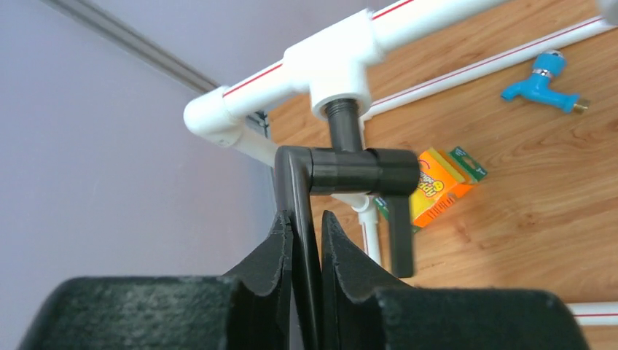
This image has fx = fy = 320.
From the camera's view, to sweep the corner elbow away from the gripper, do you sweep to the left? yes
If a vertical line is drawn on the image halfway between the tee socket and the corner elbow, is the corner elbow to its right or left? left
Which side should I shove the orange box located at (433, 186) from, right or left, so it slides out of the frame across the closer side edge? left
